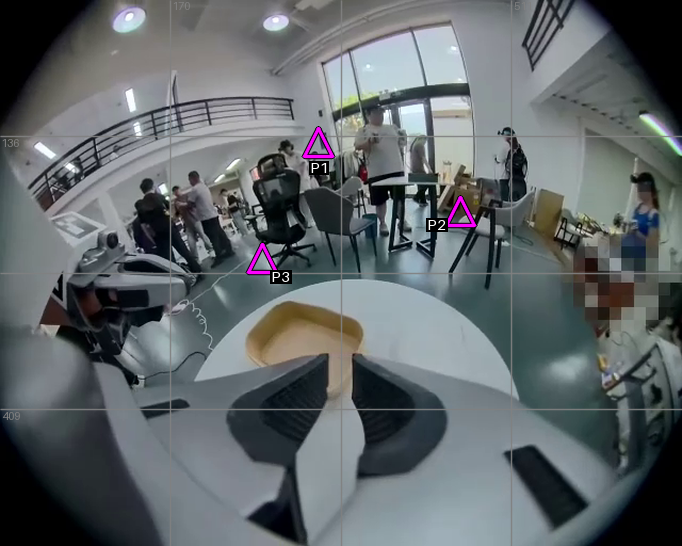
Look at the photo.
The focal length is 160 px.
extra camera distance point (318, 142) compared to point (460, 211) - 4.3 feet
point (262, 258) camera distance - 7.5 feet
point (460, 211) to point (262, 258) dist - 11.7 feet
